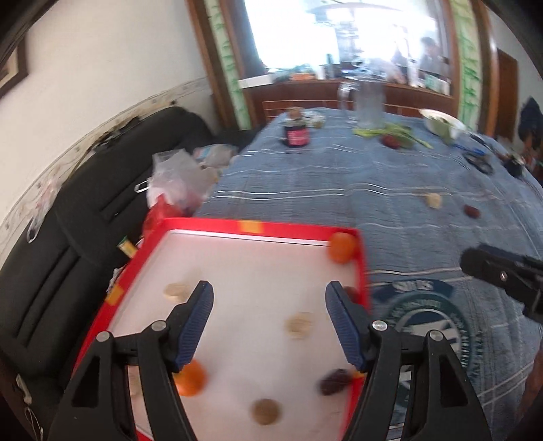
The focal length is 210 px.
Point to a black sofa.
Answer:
(85, 217)

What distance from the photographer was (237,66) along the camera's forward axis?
0.98 metres

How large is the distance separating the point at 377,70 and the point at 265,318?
3.857ft

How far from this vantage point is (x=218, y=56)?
1.05 meters

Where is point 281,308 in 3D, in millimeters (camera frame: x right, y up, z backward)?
(11, -74, -186)

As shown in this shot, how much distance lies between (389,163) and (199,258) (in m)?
0.36

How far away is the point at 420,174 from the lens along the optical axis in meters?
0.30

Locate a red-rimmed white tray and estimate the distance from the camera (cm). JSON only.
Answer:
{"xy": [200, 225], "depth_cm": 26.5}

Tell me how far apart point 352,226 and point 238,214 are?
0.16 meters

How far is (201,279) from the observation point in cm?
22.1

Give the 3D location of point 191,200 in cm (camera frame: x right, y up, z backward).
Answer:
(-28.0, 10.3, -70.9)

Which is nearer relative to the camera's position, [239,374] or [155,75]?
[239,374]

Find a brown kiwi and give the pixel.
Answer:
[265,411]

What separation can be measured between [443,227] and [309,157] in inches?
10.92

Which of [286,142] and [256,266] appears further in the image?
[286,142]

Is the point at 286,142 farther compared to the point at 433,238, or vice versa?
the point at 286,142

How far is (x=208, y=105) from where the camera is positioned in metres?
1.38

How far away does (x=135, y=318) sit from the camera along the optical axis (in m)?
0.18

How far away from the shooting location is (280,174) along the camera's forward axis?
0.36 metres

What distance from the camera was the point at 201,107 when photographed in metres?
1.33
